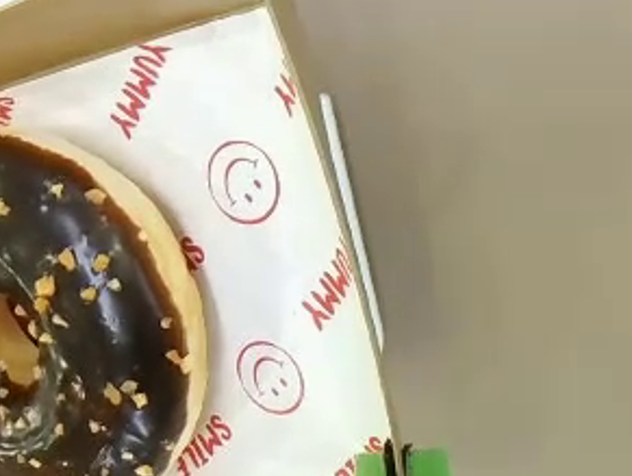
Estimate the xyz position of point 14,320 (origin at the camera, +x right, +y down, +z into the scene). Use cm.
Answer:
(-6.7, 1.8, 16.5)

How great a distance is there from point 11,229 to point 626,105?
359 millimetres

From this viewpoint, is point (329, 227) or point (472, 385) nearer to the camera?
point (329, 227)

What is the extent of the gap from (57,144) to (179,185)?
0.088ft

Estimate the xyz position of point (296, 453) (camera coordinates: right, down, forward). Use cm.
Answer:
(-0.4, 4.5, 16.3)

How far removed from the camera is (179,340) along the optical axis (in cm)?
15.0

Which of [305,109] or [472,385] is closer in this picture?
[305,109]

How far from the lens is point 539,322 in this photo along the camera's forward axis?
45.6cm

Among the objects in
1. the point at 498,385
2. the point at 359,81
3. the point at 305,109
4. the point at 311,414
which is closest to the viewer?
the point at 305,109

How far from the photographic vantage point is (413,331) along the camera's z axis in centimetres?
47.0

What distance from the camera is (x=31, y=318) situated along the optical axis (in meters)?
0.151

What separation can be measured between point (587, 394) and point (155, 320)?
38.5 cm

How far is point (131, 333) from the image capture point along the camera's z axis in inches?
5.71

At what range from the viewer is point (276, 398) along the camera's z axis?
16.2 cm

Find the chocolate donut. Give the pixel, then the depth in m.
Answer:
[40, 316], 0.149 m

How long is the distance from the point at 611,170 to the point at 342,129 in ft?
0.506

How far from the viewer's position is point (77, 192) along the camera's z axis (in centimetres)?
14.4

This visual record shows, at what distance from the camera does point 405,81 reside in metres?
0.427
